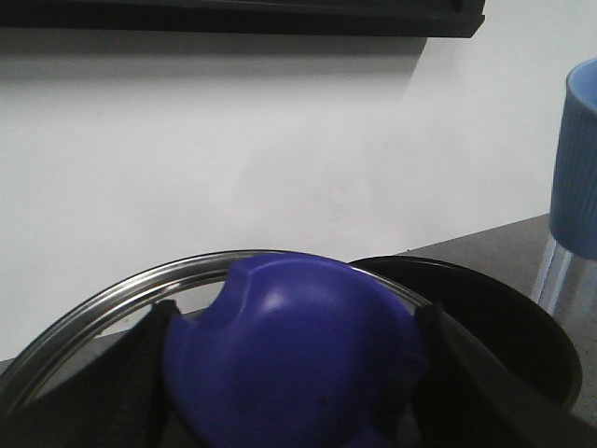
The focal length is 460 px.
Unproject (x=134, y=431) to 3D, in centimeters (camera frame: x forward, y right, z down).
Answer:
(8.8, -3.1, 4.3)

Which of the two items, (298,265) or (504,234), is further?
(504,234)

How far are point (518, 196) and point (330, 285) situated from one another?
725 millimetres

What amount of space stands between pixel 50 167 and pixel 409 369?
383mm

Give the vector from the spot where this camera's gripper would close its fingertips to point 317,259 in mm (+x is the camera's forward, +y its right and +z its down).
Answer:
(14, 6, -18)

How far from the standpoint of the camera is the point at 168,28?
34.1 centimetres

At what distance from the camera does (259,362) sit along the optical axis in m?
0.108

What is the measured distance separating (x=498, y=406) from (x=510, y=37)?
0.632 meters

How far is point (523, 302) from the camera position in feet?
1.142

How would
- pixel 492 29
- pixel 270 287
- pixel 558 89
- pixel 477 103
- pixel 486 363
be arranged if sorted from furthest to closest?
1. pixel 558 89
2. pixel 477 103
3. pixel 492 29
4. pixel 270 287
5. pixel 486 363

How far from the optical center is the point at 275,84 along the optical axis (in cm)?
46.9

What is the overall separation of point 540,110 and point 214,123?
0.513 metres

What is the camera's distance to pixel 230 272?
12.5cm

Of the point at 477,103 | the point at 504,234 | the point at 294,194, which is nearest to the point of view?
the point at 294,194

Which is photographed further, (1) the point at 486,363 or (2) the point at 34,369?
(2) the point at 34,369

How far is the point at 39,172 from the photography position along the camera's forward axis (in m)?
0.394

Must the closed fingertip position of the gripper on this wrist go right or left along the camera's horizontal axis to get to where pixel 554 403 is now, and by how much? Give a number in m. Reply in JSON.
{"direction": "right", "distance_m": 0.045}

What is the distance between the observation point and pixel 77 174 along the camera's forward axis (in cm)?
40.9

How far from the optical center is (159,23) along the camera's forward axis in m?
0.335

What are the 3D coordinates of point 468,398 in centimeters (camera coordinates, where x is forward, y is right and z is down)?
(9.0, 3.3, 3.7)

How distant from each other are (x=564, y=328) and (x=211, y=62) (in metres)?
0.495

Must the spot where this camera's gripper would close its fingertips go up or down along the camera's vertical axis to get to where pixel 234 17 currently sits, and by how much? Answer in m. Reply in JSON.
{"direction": "up", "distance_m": 0.178}

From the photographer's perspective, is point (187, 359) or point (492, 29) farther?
point (492, 29)

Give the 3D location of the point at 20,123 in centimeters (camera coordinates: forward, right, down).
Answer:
(37.4, -22.4, -6.6)

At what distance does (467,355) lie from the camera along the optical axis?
9.3 cm

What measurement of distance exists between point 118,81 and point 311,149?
8.44 inches

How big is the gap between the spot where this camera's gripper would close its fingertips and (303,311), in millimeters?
7
